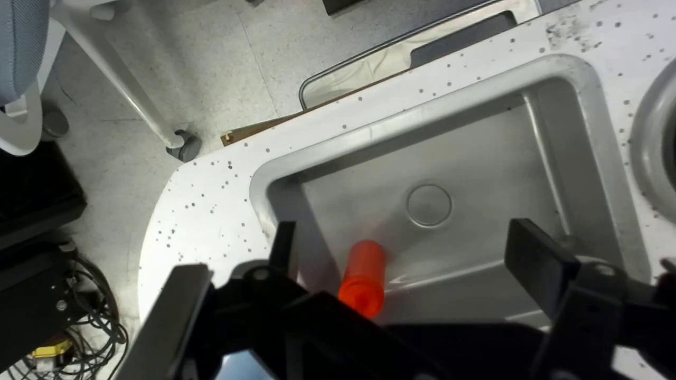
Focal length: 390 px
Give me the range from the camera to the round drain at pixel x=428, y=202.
It's roughly 13.5 in from the lens.
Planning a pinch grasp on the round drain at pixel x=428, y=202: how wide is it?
Approximately 1.5 in.
